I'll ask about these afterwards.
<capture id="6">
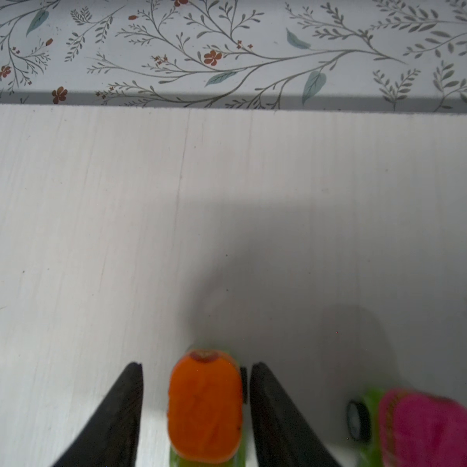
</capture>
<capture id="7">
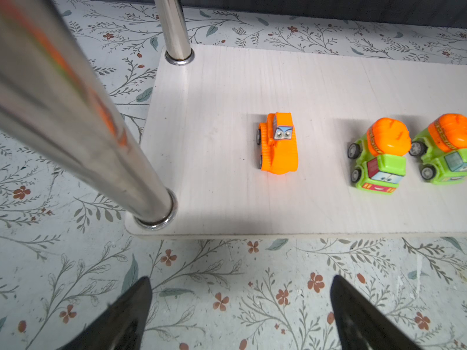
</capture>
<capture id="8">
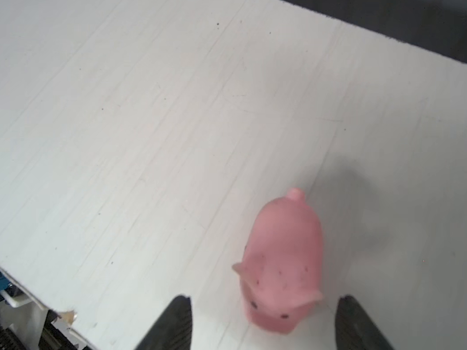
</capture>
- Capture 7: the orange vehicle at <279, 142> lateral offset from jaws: right by 3 cm
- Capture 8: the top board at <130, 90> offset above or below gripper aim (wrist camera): up by 3 cm
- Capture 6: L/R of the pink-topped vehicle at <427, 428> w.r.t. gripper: right
